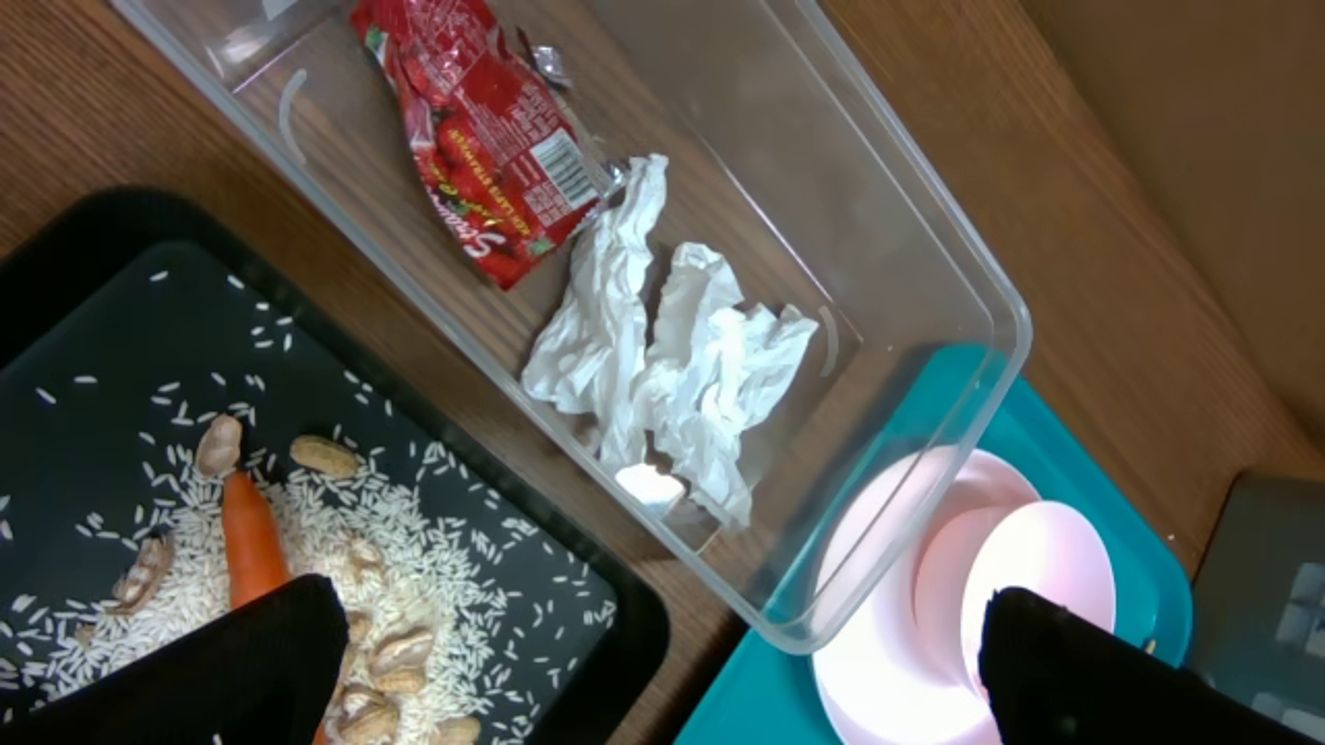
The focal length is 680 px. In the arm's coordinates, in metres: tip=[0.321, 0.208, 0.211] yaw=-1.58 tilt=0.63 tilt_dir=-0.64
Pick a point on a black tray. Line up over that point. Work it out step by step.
Black tray: pixel (131, 234)
Spot straight below the gripper: (466, 470)
Error right in the image ≈ -0.124 m
Error up in the image ≈ 0.091 m
Image right, in the arm's axes = (cos(yaw), sin(yaw)) = (cos(-1.58), sin(-1.58)) = (-0.009, -1.000)
Image up, in the arm's axes = (-sin(yaw), cos(yaw)) = (1.000, -0.009)
Move = error right × image right + error up × image up = -0.124 × (-0.009, -1.000) + 0.091 × (1.000, -0.009) = (0.092, 0.123) m
Goal = tip + move = (0.321, 0.208) + (0.092, 0.123) = (0.413, 0.331) m
Distance to move = √(0.092² + 0.123²) = 0.154 m
Lined up before the move (within 0.02 m)? 0.154 ≥ 0.02, so no
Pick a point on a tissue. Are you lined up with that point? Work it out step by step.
Tissue: pixel (586, 361)
Spot straight below the gripper: (466, 470)
Error right in the image ≈ 0.048 m
Error up in the image ≈ 0.048 m
Image right, in the arm's axes = (cos(yaw), sin(yaw)) = (cos(-1.58), sin(-1.58)) = (-0.009, -1.000)
Image up, in the arm's axes = (-sin(yaw), cos(yaw)) = (1.000, -0.009)
Move = error right × image right + error up × image up = 0.048 × (-0.009, -1.000) + 0.048 × (1.000, -0.009) = (0.048, -0.048) m
Goal = tip + move = (0.321, 0.208) + (0.048, -0.048) = (0.369, 0.160) m
Distance to move = √(0.048² + (-0.048)²) = 0.068 m
Lined up (within 0.02 m)? 0.068 ≥ 0.02, so no
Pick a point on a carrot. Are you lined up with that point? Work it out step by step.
Carrot: pixel (255, 559)
Spot straight below the gripper: (466, 470)
Error right in the image ≈ -0.078 m
Error up in the image ≈ -0.029 m
Image right, in the arm's axes = (cos(yaw), sin(yaw)) = (cos(-1.58), sin(-1.58)) = (-0.009, -1.000)
Image up, in the arm's axes = (-sin(yaw), cos(yaw)) = (1.000, -0.009)
Move = error right × image right + error up × image up = -0.078 × (-0.009, -1.000) + (-0.029) × (1.000, -0.009) = (-0.028, 0.078) m
Goal = tip + move = (0.321, 0.208) + (-0.028, 0.078) = (0.293, 0.286) m
Distance to move = √((-0.028)² + 0.078²) = 0.083 m
Lined up (within 0.02 m)? 0.083 ≥ 0.02, so no
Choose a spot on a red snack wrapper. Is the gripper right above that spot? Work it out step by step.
Red snack wrapper: pixel (499, 158)
Spot straight below the gripper: (466, 470)
Error right in the image ≈ 0.008 m
Error up in the image ≈ 0.132 m
Image right, in the arm's axes = (cos(yaw), sin(yaw)) = (cos(-1.58), sin(-1.58)) = (-0.009, -1.000)
Image up, in the arm's axes = (-sin(yaw), cos(yaw)) = (1.000, -0.009)
Move = error right × image right + error up × image up = 0.008 × (-0.009, -1.000) + 0.132 × (1.000, -0.009) = (0.132, -0.009) m
Goal = tip + move = (0.321, 0.208) + (0.132, -0.009) = (0.453, 0.199) m
Distance to move = √(0.132² + (-0.009)²) = 0.132 m
Lined up (within 0.02 m)? 0.132 ≥ 0.02, so no
